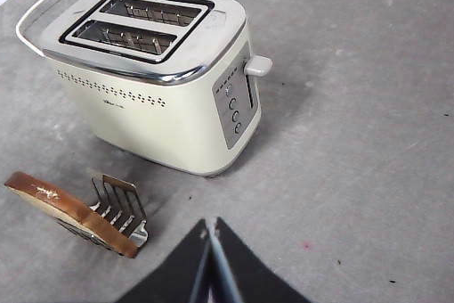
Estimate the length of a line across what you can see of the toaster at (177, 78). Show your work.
Real size ≈ 26.8 cm
Edge pixels: (41, 51), (259, 95)
Size in pixels = sqrt((259 - 41)^2 + (95 - 51)^2) = 222 px
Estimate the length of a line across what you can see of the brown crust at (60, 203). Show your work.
Real size ≈ 16.3 cm
Edge pixels: (12, 174), (137, 249)
Size in pixels = sqrt((137 - 12)^2 + (249 - 174)^2) = 146 px
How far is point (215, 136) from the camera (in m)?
0.462
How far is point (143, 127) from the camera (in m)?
0.481
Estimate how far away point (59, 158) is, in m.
0.608
